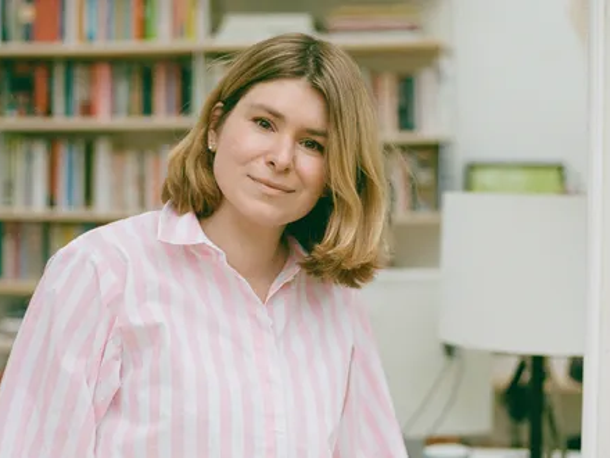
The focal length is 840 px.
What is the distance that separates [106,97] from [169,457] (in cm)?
232

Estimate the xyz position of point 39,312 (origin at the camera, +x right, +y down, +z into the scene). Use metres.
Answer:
(-0.33, 0.10, 1.03)

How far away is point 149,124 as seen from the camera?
3.06 m

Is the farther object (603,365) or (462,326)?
(462,326)

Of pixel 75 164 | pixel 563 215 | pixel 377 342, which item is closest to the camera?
pixel 563 215

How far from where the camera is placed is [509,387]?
217 centimetres

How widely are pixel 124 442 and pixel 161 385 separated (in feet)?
0.27

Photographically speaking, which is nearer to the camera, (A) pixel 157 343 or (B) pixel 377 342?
(A) pixel 157 343

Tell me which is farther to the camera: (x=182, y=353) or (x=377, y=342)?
(x=377, y=342)

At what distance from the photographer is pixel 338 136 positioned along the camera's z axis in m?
1.10

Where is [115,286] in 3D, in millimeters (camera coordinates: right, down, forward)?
(-236, 72, 1044)

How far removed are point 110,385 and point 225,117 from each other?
387 millimetres

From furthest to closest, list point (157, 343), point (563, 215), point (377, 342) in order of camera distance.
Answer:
point (377, 342) > point (563, 215) > point (157, 343)

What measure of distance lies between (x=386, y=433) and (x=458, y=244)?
2.07 feet

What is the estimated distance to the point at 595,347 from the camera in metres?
1.15

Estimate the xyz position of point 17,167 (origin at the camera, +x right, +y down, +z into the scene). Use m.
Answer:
(-1.11, -0.24, 3.22)

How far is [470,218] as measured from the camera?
5.77 ft

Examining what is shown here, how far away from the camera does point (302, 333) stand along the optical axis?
1.19 m

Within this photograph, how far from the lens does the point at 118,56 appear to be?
3.17 metres

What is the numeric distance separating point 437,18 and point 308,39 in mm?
2177

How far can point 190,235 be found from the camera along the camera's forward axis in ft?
3.64

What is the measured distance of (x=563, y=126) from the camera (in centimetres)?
310

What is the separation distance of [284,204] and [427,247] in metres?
2.20
